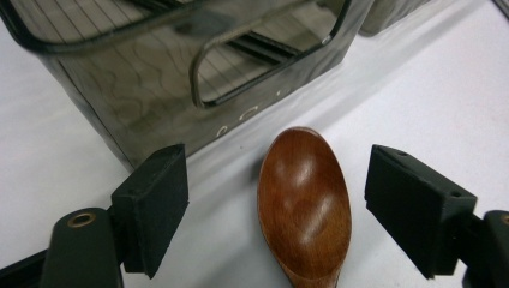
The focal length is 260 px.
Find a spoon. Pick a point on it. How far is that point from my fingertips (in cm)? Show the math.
Where the fingertips would meet: pixel (276, 161), depth ≈ 11.4 cm
Spoon: pixel (306, 208), depth ≈ 11.7 cm
Forward = object depth − fingertip depth = 11.7 − 11.4 = 0.3 cm
Right of the fingertips ≈ 1.4 cm
Down from the fingertips ≈ 2.1 cm
Distance = √(forward² + right² + down²) = √(0.3² + 1.4² + 2.1²) = 2.5 cm
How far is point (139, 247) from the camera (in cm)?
6.4
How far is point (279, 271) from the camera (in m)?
0.115
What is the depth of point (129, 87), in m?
0.074
